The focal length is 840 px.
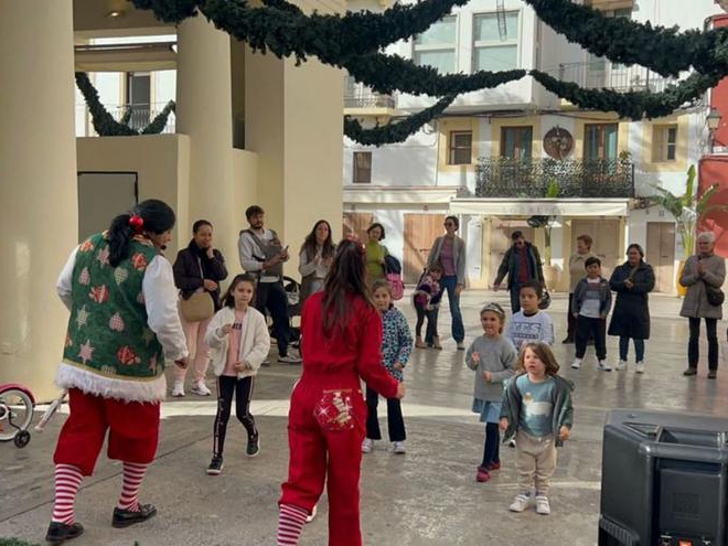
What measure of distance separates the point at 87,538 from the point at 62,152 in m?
3.94

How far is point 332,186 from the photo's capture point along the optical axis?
43.8 ft

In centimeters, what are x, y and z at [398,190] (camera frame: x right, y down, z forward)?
(121, -288, 2921)

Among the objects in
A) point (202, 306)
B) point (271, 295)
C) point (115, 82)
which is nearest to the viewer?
point (202, 306)

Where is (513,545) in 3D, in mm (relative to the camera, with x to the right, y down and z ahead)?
(802, 1462, 4480)

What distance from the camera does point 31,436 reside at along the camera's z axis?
21.2ft

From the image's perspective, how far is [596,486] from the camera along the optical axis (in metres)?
5.54

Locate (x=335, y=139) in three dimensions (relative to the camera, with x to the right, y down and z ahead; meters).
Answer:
(-0.45, -2.13, 13.44)

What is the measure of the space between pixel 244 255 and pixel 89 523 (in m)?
4.91

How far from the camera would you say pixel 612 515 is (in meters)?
3.55

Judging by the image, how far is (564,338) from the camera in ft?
44.0

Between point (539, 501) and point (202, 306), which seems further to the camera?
point (202, 306)

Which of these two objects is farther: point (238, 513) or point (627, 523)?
point (238, 513)

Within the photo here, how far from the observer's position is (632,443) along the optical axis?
342cm

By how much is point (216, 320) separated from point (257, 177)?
634 cm

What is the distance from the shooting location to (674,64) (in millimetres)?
5655

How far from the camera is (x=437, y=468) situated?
5.89 m

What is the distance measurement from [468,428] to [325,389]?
351cm

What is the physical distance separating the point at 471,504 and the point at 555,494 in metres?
0.61

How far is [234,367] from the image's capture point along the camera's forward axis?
5667 millimetres

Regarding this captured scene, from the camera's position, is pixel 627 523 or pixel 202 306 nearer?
pixel 627 523

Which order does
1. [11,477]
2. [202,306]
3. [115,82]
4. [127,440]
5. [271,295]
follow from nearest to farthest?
1. [127,440]
2. [11,477]
3. [202,306]
4. [271,295]
5. [115,82]

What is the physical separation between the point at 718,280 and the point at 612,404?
2392 millimetres
